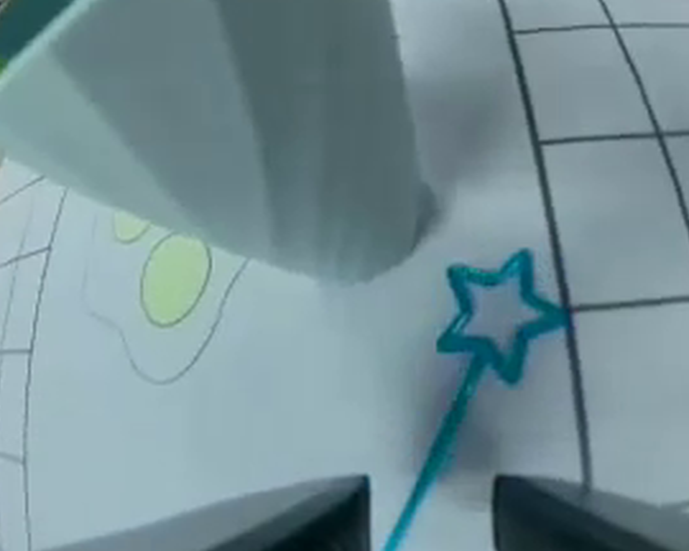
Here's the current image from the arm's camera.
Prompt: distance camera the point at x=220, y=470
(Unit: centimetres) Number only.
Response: 14.9

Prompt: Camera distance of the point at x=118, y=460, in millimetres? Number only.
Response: 172

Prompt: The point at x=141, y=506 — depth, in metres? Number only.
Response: 0.160

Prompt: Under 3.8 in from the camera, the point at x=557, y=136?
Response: nope

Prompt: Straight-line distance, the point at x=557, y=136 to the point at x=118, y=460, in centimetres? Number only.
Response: 24.9

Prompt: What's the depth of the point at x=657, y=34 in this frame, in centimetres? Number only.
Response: 13.2

